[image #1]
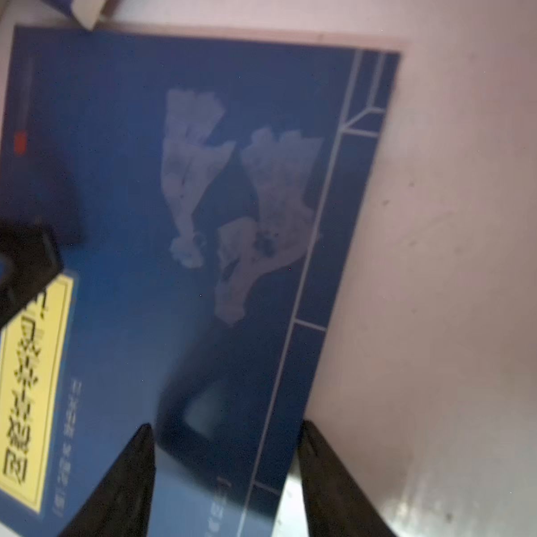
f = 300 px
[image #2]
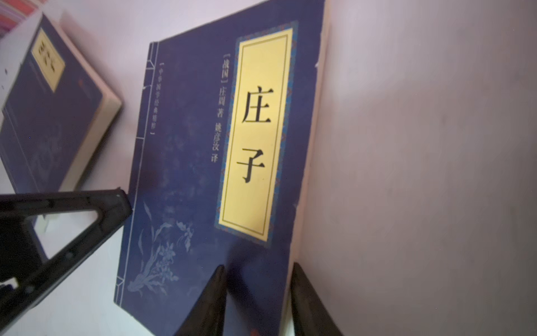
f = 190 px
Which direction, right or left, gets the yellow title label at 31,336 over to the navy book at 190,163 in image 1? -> right
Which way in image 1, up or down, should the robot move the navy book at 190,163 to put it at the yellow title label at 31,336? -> down
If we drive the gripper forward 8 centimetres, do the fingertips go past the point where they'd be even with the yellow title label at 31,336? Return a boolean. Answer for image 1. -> true
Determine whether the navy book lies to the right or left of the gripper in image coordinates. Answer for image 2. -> left
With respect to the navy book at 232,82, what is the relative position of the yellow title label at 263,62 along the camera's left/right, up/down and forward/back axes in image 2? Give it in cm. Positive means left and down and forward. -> (-1.8, -0.6, -0.9)
